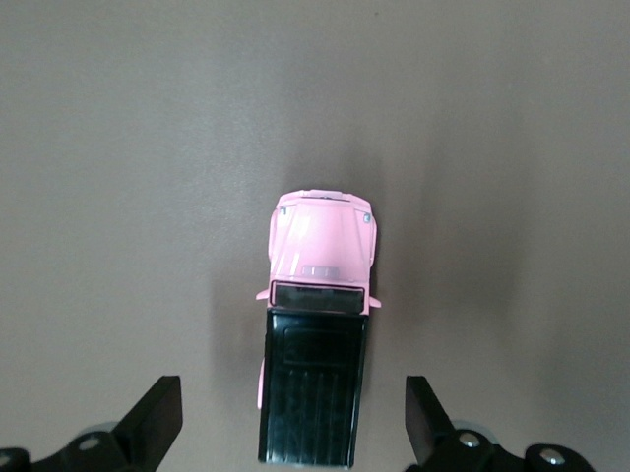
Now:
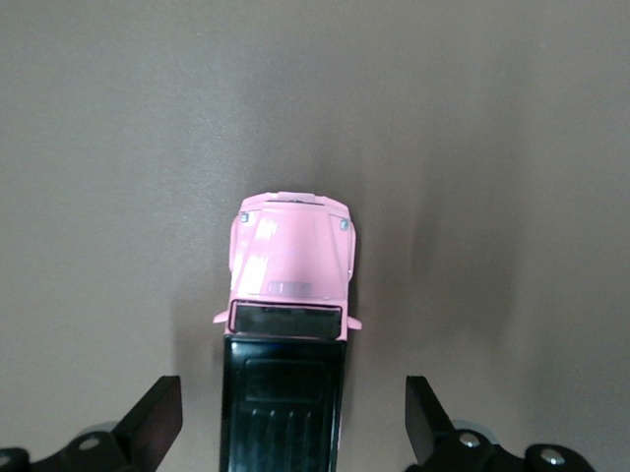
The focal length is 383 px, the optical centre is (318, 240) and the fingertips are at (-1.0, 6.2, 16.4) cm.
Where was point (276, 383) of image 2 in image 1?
[309, 349]
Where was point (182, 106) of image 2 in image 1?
[228, 115]
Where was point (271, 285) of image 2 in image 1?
[304, 269]
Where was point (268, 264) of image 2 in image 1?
[302, 250]
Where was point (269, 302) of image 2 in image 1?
[302, 283]
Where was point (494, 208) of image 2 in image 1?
[500, 205]
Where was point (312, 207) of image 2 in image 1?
[340, 203]
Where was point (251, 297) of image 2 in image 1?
[287, 278]
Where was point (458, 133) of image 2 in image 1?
[468, 138]
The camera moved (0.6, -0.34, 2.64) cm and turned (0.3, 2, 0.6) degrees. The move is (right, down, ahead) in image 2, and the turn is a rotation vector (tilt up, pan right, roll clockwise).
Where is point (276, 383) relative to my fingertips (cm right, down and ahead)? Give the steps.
In image 1: (309, 349)
Lens distortion: small
Without the rotation = (309, 349) rotated by (-0.3, -2, -0.6) degrees = (297, 351)
Parallax in y = 351 - 383 = -32 px
Pixels from centre = 351 - 240 = 111 px
Depth = (focal length * move down - pixels from centre * move ahead) / parallax = (383 * (-0.34) - 111 * 2.64) / (-32) = (-130.22 - 293.04) / (-32) = -423.26 / (-32) = 13.2 cm
Right of the camera = (x - centre x) * depth / focal length = (276 - 318) * 13.2 / 383 = -1.4 cm
Down from the camera = (y - centre y) * depth / focal length = (383 - 240) * 13.2 / 383 = 4.9 cm
Offset = (right, down, depth) - fingertips = (-1.4, 4.9, 13.2) - (-1.0, 6.2, 16.4) = (-0.4, -1.3, -3.2) cm
If I closed now, would that point be between the fingertips? maybe
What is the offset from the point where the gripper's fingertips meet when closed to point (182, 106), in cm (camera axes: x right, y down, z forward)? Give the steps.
In image 1: (228, 115)
Lens distortion: small
Without the rotation = (228, 115) rotated by (-0.3, -2, -0.6) degrees = (213, 117)
Parallax in x = 213 - 182 = 31 px
Pixels from centre = 213 - 318 = -105 px
Depth = (focal length * move right - pixels from centre * move ahead) / parallax = (383 * 0.6 - (-105) * 2.64) / 31 = (229.8 - (-277.2)) / 31 = 507 / 31 = 16.4 cm
Right of the camera = (x - centre x) * depth / focal length = (182 - 318) * 16.4 / 383 = -5.8 cm
Down from the camera = (y - centre y) * depth / focal length = (106 - 240) * 16.4 / 383 = -5.7 cm
Offset = (right, down, depth) - fingertips = (-5.8, -5.7, 16.4) - (-1.0, 6.2, 16.4) = (-4.8, -11.9, 0.0) cm
If I closed now, would that point be between the fingertips? no
